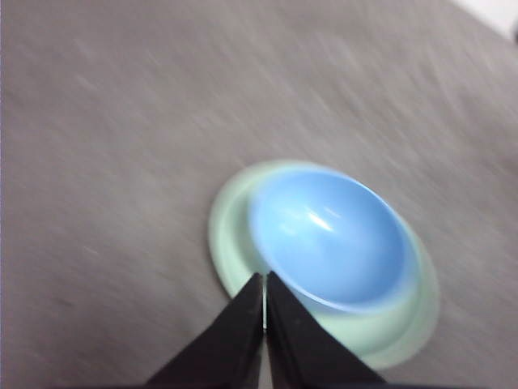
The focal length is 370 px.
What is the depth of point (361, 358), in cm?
29.6
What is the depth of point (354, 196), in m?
0.346
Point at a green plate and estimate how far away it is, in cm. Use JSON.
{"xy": [385, 338], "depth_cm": 31.4}
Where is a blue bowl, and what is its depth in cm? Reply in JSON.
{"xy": [335, 242], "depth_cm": 35.4}
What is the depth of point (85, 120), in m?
0.407
